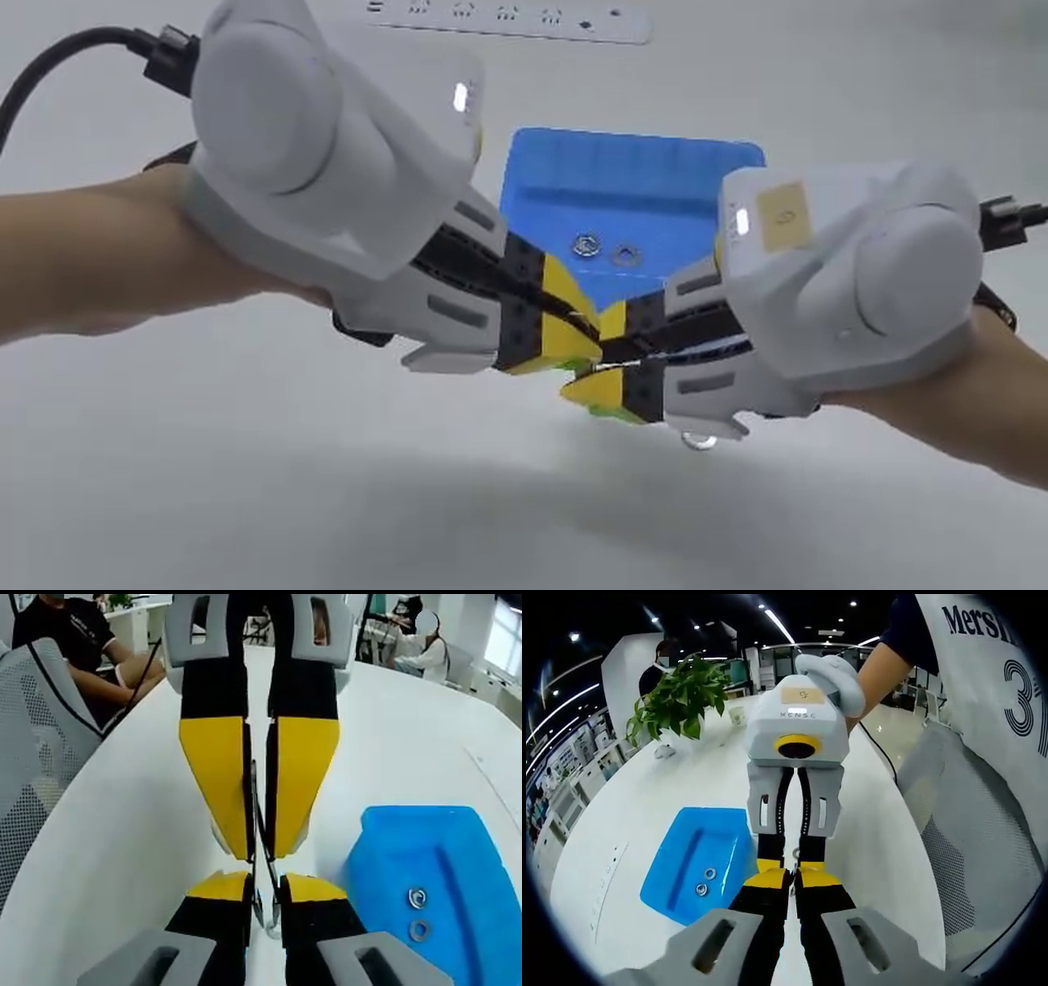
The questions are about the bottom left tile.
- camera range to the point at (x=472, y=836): 6.1 inches
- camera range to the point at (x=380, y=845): 5.4 inches
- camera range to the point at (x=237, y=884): 3.7 inches
